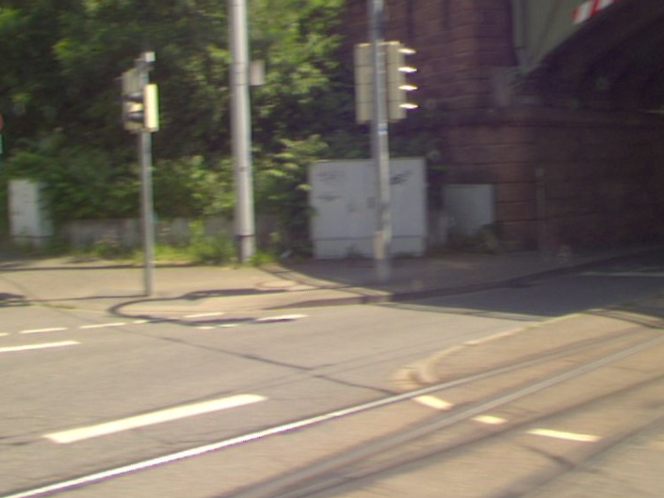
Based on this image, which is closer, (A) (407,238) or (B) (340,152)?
(A) (407,238)

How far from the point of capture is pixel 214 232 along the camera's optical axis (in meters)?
17.5

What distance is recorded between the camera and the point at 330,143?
19.7m

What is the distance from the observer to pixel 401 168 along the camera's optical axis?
16.7 m

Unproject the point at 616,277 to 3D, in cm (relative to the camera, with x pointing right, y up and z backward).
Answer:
(448, -42, -1449)

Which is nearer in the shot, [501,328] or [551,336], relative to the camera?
[551,336]

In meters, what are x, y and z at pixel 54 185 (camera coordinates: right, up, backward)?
(-5.30, 1.17, -17.76)

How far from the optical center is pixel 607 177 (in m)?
20.3

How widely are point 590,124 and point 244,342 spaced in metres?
12.4

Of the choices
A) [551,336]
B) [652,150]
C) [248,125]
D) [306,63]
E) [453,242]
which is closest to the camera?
[551,336]

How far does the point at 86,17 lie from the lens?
20.6 meters

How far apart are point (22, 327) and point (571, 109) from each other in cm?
1206

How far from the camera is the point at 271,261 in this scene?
16.3 metres

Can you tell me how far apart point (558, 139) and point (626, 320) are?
10202 millimetres

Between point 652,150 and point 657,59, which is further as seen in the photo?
point 652,150

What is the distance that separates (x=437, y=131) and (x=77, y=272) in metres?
7.94

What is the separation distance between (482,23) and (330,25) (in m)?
3.47

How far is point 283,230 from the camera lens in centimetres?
1743

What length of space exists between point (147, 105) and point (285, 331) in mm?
4604

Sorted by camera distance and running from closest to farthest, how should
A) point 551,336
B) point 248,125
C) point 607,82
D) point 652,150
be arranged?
point 551,336 → point 248,125 → point 607,82 → point 652,150

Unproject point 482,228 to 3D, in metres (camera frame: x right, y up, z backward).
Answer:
(2.88, 0.39, -17.61)

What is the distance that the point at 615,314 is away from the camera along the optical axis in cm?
931

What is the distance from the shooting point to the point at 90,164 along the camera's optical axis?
17.5 meters
